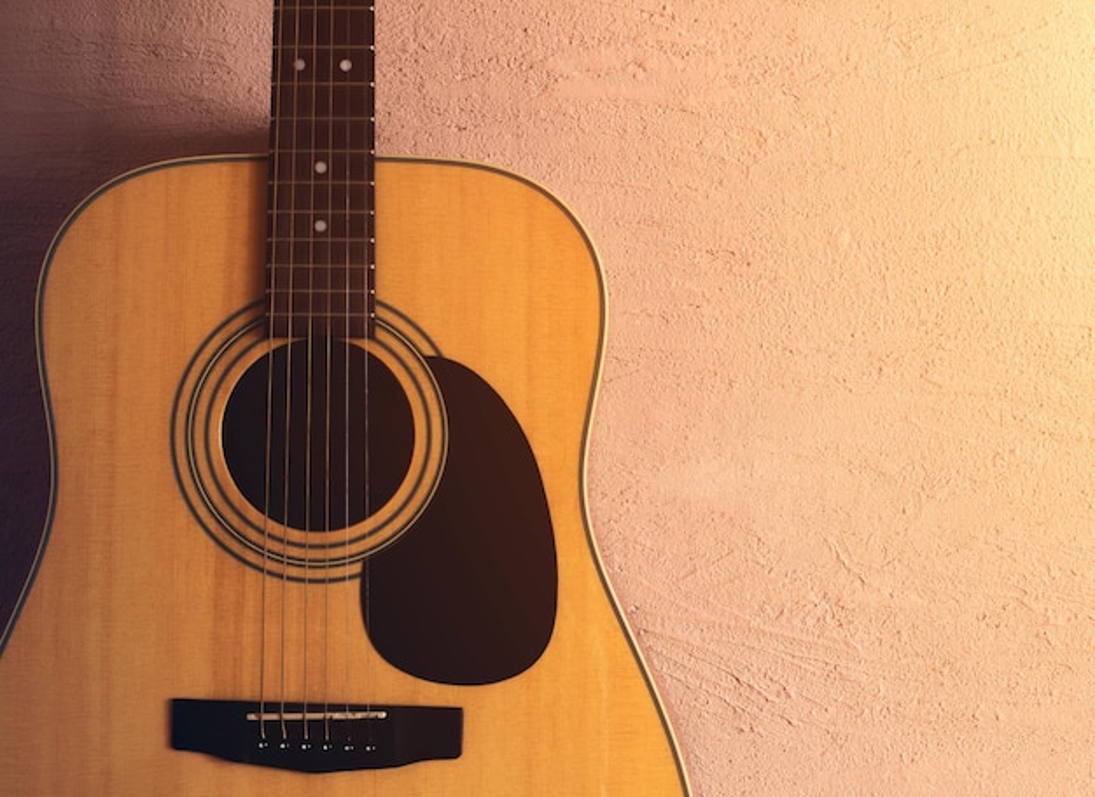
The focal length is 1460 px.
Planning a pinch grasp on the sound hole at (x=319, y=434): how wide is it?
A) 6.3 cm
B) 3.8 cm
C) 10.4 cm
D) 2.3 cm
C
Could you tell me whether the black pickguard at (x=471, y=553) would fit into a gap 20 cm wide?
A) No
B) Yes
B
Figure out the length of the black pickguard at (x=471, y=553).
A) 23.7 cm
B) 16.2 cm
B
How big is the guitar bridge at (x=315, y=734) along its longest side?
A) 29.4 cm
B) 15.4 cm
B
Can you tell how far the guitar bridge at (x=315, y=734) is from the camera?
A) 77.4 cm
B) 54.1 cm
A
